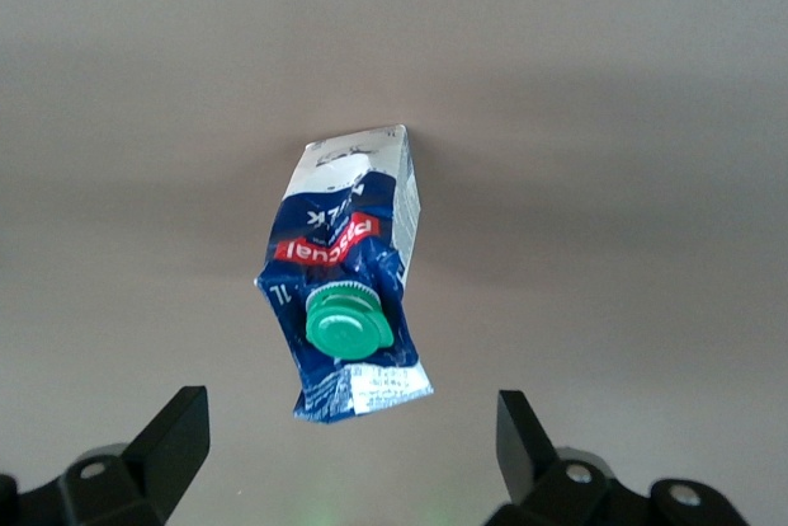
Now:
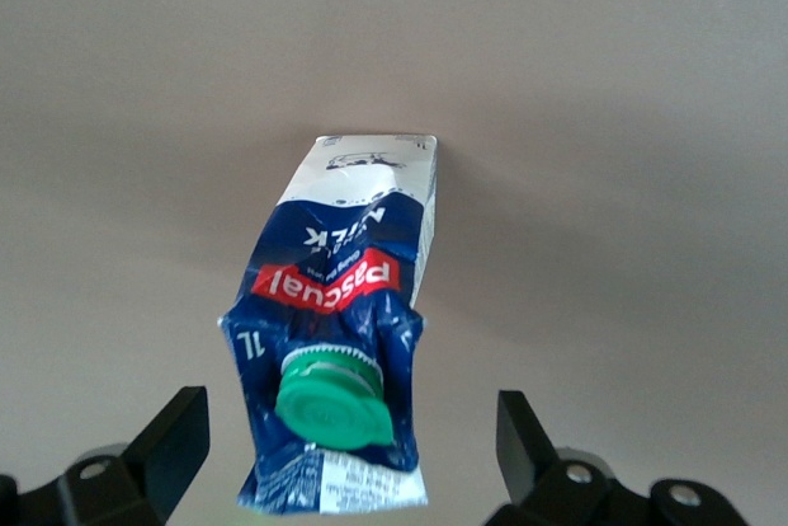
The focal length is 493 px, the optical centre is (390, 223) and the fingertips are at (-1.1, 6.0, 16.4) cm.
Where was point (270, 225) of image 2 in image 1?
[280, 215]
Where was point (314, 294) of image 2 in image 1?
[320, 255]
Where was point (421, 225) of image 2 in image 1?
[395, 192]
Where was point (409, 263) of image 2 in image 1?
[387, 219]
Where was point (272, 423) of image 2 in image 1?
[306, 349]
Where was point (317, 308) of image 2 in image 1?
[325, 263]
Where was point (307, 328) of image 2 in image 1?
[319, 276]
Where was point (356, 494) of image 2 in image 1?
[379, 394]
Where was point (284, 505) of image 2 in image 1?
[328, 413]
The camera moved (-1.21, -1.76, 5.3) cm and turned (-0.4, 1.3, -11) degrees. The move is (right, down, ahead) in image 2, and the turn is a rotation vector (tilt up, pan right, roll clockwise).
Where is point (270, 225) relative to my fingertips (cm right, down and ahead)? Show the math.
In image 1: (280, 215)
Lens distortion: small
Corrected for the turn = (280, 215) rotated by (0.4, -1.3, 11) degrees = (272, 189)
Disparity in y = 189 - 225 = -36 px
Pixels from centre = 189 - 223 = -34 px
Depth = (focal length × move down - pixels from centre × move ahead) / disparity = (493 × (-1.76) - (-34) × 5.3) / (-36) = (-867.68 - (-180.2)) / (-36) = -687.48 / (-36) = 19.1 cm
Right of the camera = (x - centre x) × depth / focal length = (270 - 390) × 19.1 / 493 = -4.6 cm
Down from the camera = (y - centre y) × depth / focal length = (225 - 223) × 19.1 / 493 = 0.1 cm
From the fingertips = (right, down, depth) - fingertips = (-4.6, 0.1, 19.1) - (-1.1, 6.0, 16.4) = (-3.5, -5.9, 2.7) cm
Would closing now pinch that exact spot? no
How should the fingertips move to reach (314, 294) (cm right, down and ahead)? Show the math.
In image 1: (320, 255)
Lens distortion: small
Corrected for the turn = (320, 255) rotated by (0.4, -1.3, 11) degrees = (304, 237)
Disparity in y = 237 - 294 = -57 px
Pixels from centre = 237 - 223 = 14 px
Depth = (focal length × move down - pixels from centre × move ahead) / disparity = (493 × (-1.76) - 14 × 5.3) / (-57) = (-867.68 - 74.2) / (-57) = -941.88 / (-57) = 16.5 cm
Right of the camera = (x - centre x) × depth / focal length = (314 - 390) × 16.5 / 493 = -2.5 cm
Down from the camera = (y - centre y) × depth / focal length = (294 - 223) × 16.5 / 493 = 2.4 cm
From the fingertips = (right, down, depth) - fingertips = (-2.5, 2.4, 16.5) - (-1.1, 6.0, 16.4) = (-1.4, -3.6, 0.1) cm
Would closing now pinch that exact spot? no
